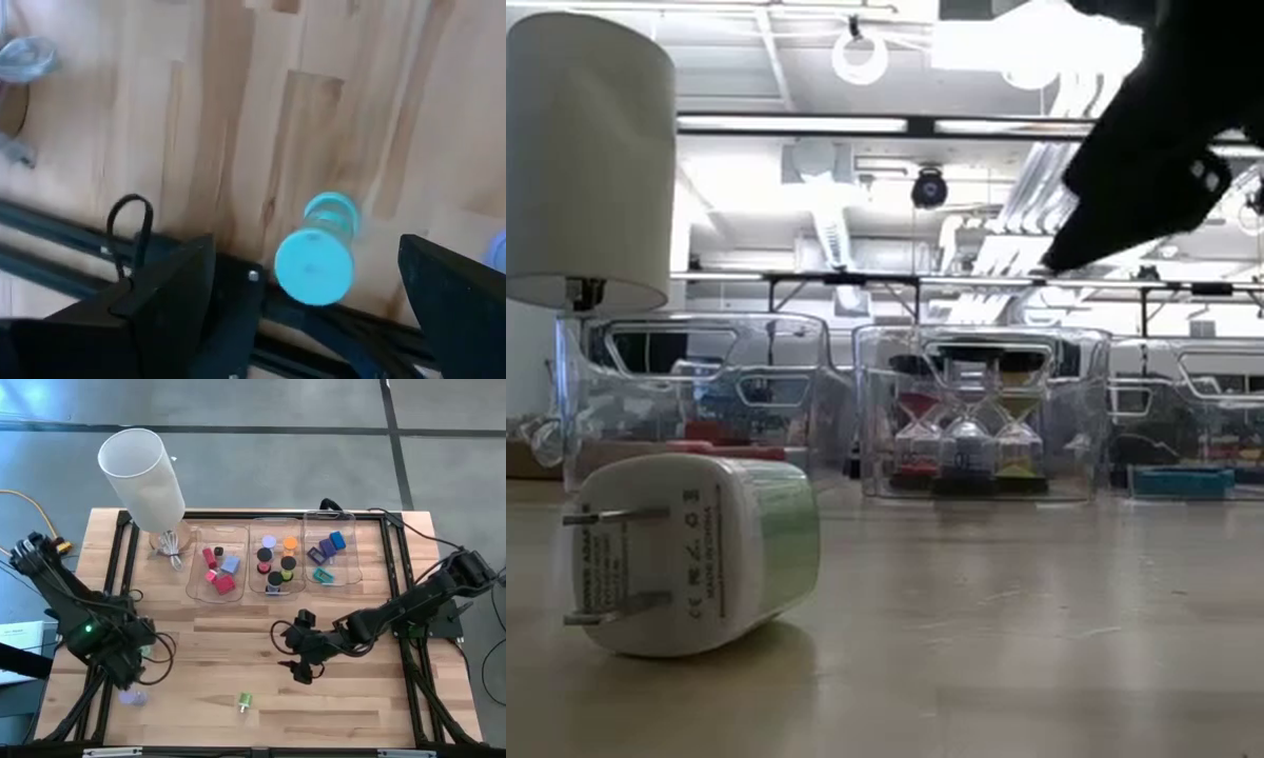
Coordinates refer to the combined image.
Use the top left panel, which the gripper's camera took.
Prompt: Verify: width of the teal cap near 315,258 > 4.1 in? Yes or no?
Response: No

